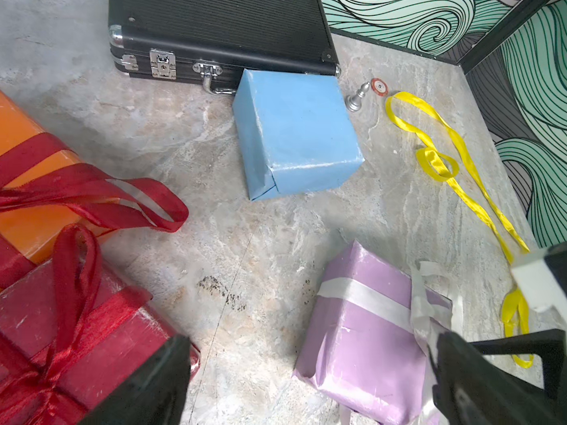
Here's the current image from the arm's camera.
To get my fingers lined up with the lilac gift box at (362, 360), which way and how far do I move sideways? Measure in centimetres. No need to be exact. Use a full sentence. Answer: The lateral shift required before the jaws line up with the lilac gift box at (362, 360) is 5 cm to the right.
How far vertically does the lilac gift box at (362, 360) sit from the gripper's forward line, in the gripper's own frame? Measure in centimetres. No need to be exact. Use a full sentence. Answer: To line the gripper up with the lilac gift box at (362, 360) in its own frame, it must move 16 cm down.
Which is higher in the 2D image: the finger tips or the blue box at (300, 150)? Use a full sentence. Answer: The blue box at (300, 150) is higher in the 2D image.
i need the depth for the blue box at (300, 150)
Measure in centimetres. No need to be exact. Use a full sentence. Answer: From the look of it, the blue box at (300, 150) is 31 cm from the camera.
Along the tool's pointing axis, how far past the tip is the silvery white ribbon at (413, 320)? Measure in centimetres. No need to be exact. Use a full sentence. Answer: Moving straight along its axis, the tool tip reaches the level of the silvery white ribbon at (413, 320) after 13 cm.
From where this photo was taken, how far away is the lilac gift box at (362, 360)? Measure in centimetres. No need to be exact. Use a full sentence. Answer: The lilac gift box at (362, 360) has a depth from the camera of 25 cm.
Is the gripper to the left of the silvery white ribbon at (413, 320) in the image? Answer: Yes.
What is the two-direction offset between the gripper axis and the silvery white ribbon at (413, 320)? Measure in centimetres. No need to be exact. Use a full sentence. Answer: To line the gripper up with the silvery white ribbon at (413, 320) in its own frame, it should move 10 cm to the right and 15 cm down.
